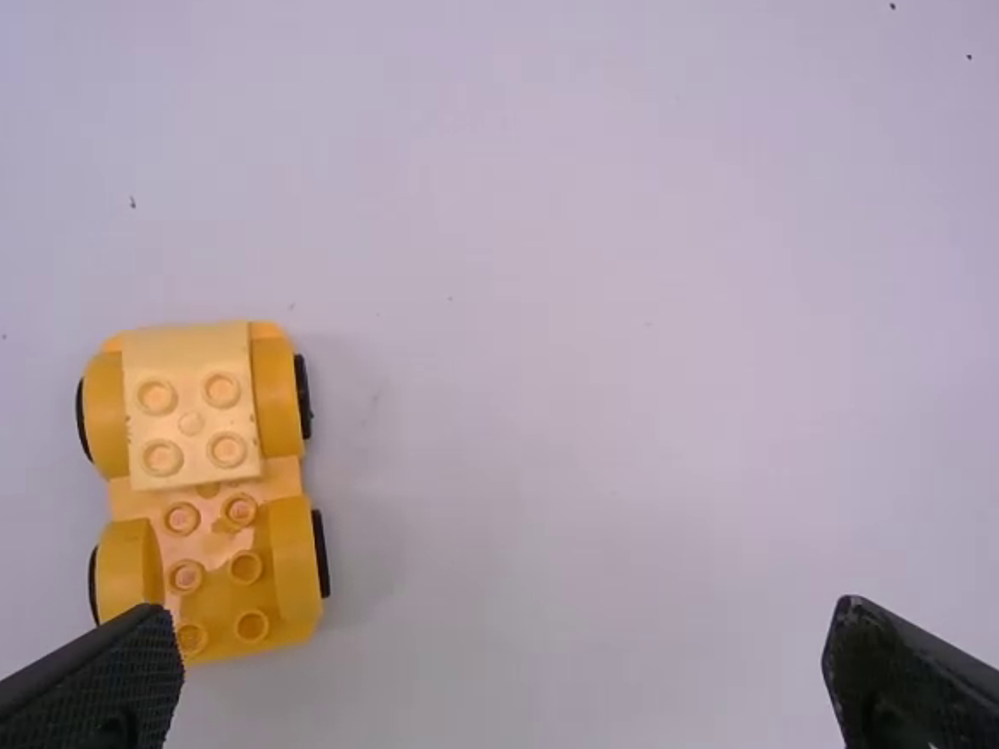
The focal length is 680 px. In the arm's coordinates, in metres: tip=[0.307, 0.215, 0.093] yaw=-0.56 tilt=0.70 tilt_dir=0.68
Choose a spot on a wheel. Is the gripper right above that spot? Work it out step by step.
Wheel: at (300, 363)
Spot straight below the gripper: (395, 580)
Offset right in the picture ≈ -0.033 m
Offset up in the picture ≈ 0.066 m
Picture right, in the arm's axes = (cos(yaw), sin(yaw)) = (cos(-0.56), sin(-0.56)) = (0.847, -0.531)
Picture up, in the arm's axes = (-sin(yaw), cos(yaw)) = (0.531, 0.847)
Move = offset right × picture right + offset up × picture up = -0.033 × (0.847, -0.531) + 0.066 × (0.531, 0.847) = (0.007, 0.073) m
Goal = tip + move = (0.307, 0.215) + (0.007, 0.073) = (0.314, 0.288) m
Length of the move = √(0.007² + 0.073²) = 0.073 m
Lined up (within 0.02 m)? 0.073 ≥ 0.02, so no
